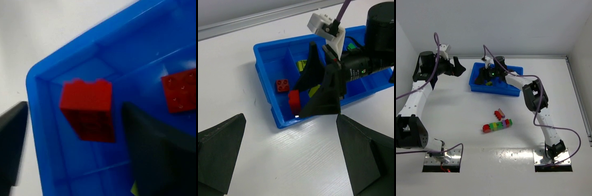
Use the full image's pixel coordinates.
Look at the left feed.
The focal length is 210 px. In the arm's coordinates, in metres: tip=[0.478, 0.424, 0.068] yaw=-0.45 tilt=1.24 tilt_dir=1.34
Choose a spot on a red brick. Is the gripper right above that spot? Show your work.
Red brick: pixel (86, 109)
Where the gripper would land: (74, 107)
Gap right in the picture ≈ 0.018 m
Gap up in the picture ≈ -0.006 m
Picture right, in the arm's axes = (cos(yaw), sin(yaw)) = (cos(-0.45), sin(-0.45)) = (0.900, -0.435)
Picture up, in the arm's axes = (-sin(yaw), cos(yaw)) = (0.435, 0.900)
Move = gap right · picture right + gap up · picture up = 0.018 · (0.900, -0.435) + (-0.006) · (0.435, 0.900) = (0.014, -0.013) m
Goal = tip + move = (0.478, 0.424) + (0.014, -0.013) = (0.492, 0.411) m
Distance to move = √(0.014² + (-0.013)²) = 0.019 m
Lined up (within 0.02 m)? 0.019 < 0.02, so yes
